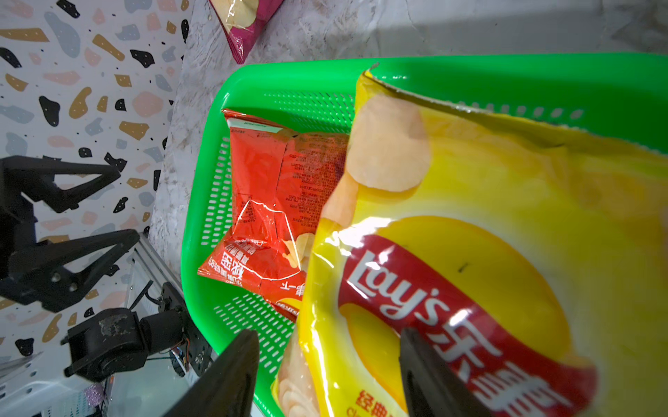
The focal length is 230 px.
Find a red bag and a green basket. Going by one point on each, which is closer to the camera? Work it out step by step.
Red bag: pixel (286, 165), depth ~ 21.7 cm
Green basket: pixel (604, 93), depth ~ 10.0 cm
Comparison: 10.0 < 21.7
Closer to the camera: green basket
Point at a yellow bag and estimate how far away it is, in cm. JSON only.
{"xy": [490, 236], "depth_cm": 7.6}
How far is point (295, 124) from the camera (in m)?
0.296
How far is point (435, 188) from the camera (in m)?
0.085
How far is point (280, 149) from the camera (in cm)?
22.2
